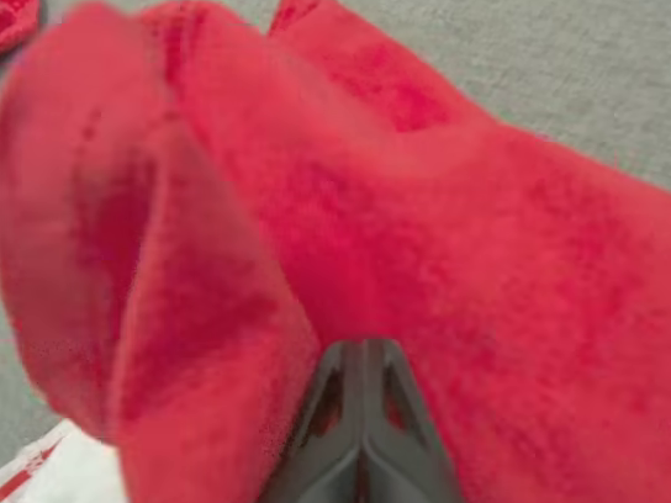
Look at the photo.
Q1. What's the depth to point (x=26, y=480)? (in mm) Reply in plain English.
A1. In this image, the depth of point (x=26, y=480) is roughly 179mm.

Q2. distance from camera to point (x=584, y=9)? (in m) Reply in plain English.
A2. Point (x=584, y=9) has a depth from the camera of 0.173m.

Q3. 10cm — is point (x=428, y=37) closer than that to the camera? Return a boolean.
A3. false

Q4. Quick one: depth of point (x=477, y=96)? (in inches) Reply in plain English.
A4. The distance from the camera to point (x=477, y=96) is 6.8in.

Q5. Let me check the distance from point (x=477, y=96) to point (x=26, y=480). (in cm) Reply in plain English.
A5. A string stretched from point (x=477, y=96) to point (x=26, y=480) would measure 17.5cm.

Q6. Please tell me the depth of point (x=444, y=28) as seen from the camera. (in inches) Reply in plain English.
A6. From the lens, point (x=444, y=28) is about 7.5in away.

